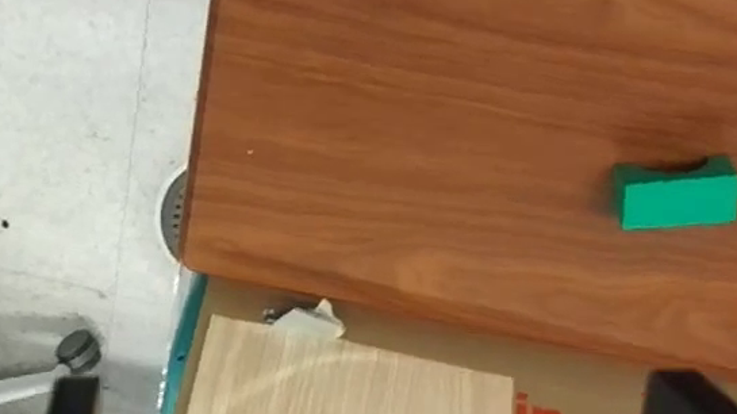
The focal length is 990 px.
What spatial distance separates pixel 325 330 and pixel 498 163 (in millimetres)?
179

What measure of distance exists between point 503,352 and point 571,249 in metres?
0.118

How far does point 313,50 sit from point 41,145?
1.128 metres

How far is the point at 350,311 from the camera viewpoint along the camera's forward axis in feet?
2.374

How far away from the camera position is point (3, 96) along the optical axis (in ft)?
5.176

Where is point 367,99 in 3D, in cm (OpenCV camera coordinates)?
(-0.3, -6.6, 63.0)

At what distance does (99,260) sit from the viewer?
1.719 m

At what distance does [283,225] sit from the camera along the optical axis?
676 mm

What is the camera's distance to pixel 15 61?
1.549 meters

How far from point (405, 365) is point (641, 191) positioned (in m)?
0.210

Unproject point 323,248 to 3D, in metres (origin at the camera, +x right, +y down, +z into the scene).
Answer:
(-0.031, 0.028, 0.682)

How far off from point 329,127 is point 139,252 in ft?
3.732

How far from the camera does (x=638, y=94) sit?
61.7 cm

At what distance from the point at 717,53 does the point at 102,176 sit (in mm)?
1220

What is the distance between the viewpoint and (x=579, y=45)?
60.6 centimetres

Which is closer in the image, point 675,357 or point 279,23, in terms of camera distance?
point 279,23

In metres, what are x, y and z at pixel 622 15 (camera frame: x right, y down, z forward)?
(0.139, -0.105, 0.598)

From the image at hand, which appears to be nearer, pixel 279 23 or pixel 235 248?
pixel 279 23

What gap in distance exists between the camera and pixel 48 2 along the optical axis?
1.499 metres

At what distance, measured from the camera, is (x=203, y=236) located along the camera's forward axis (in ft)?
2.253
